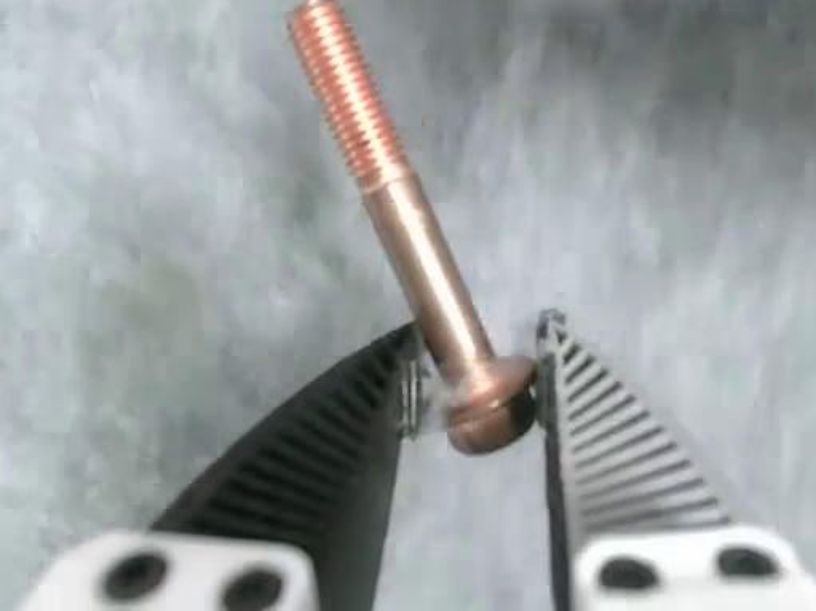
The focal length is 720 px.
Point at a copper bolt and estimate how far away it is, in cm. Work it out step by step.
Location: (492, 407)
Edges: (333, 0), (507, 442)
Apparent span = √((507 - 333)² + (442 - 0)²) = 475 px
Physical span ≈ 7.9 cm
Distance = focal length · physical span / apparent span = 720 · 7.9 / 475 = 12.0 cm
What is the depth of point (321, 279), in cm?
19.1
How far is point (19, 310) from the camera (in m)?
0.210
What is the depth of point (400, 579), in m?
0.222
